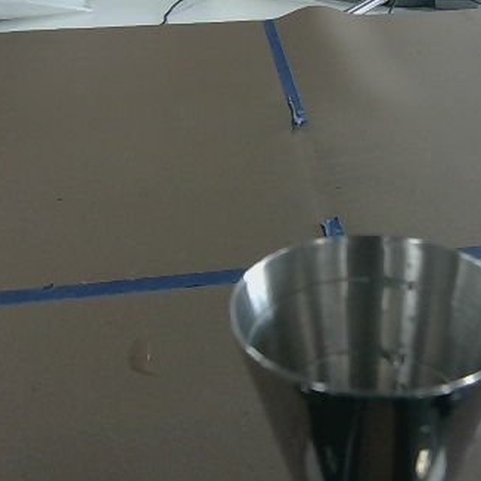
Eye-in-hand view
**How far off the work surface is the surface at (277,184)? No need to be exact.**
0.00 m

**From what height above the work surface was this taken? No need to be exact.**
0.20 m

